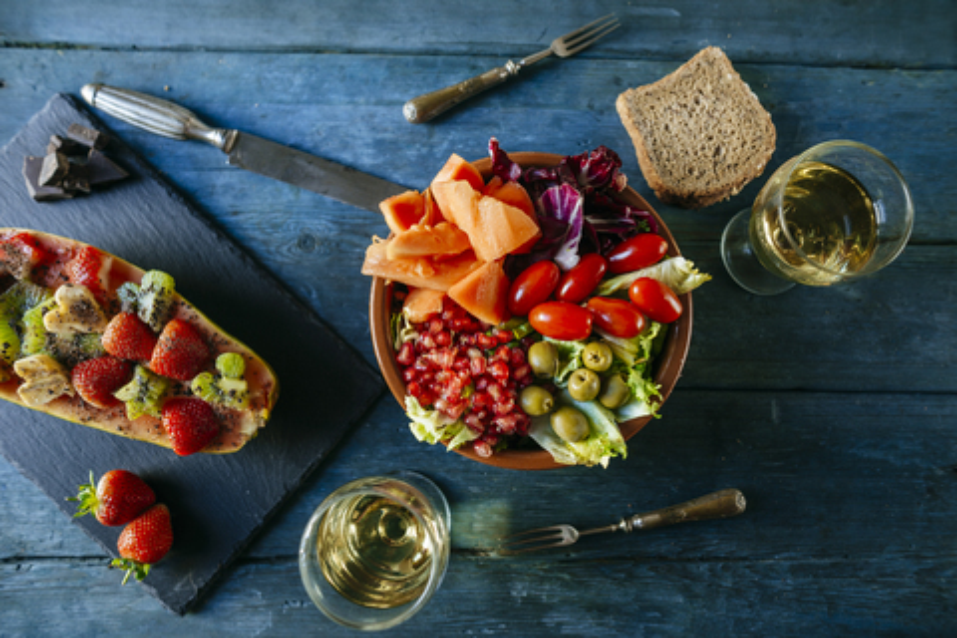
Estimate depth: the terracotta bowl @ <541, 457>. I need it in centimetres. roughly 39.6 cm
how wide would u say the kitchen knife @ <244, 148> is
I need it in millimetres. roughly 23 mm
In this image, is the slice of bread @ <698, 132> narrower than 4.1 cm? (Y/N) N
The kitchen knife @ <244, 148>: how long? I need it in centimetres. roughly 25.1 cm
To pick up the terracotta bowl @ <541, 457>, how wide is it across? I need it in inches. roughly 7.4 in
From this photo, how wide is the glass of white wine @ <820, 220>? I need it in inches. roughly 3.6 in
